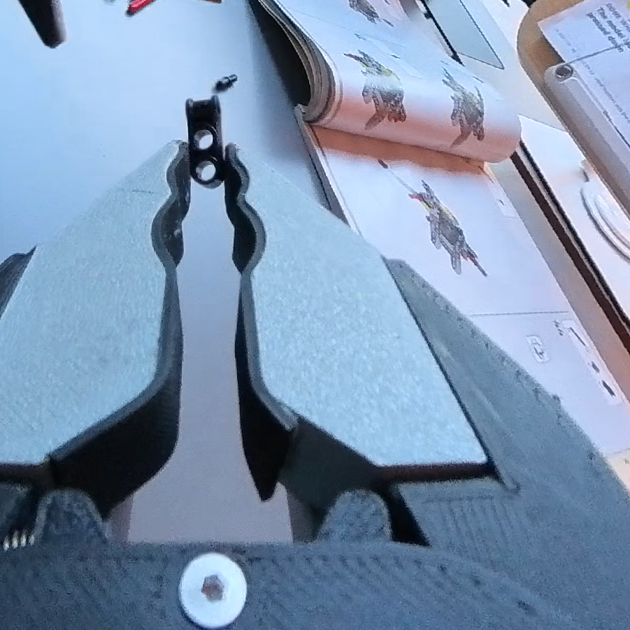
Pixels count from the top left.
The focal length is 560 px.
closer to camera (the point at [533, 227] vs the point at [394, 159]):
The point at [394, 159].
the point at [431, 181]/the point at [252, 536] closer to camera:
The point at [252, 536].
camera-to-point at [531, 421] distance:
8.0cm.
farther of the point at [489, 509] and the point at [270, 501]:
The point at [270, 501].
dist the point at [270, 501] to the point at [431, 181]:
24.8cm.
